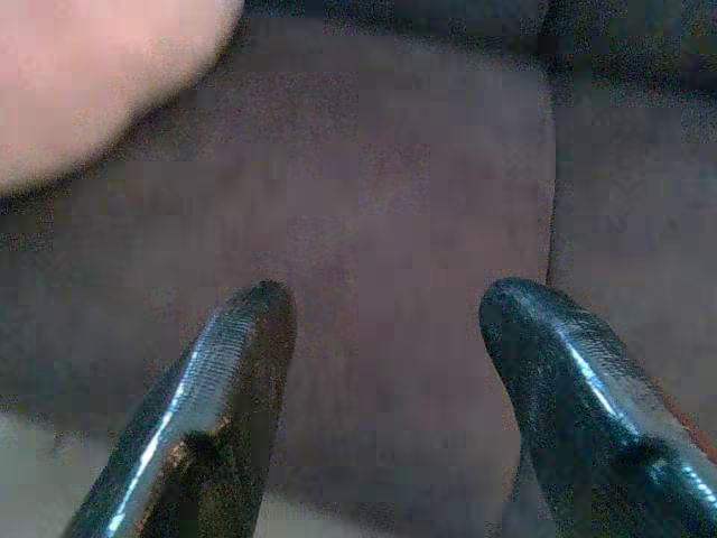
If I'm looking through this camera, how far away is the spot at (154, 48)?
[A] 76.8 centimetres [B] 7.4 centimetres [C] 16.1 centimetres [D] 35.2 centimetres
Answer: D
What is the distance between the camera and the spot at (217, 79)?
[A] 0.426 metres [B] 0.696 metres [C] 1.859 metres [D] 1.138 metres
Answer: A
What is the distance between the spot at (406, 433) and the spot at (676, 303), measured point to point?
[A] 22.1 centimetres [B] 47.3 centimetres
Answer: A
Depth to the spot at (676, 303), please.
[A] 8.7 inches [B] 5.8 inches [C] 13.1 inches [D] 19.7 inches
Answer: C
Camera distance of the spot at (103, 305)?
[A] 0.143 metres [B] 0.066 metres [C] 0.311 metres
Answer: C
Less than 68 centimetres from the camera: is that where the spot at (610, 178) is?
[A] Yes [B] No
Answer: A
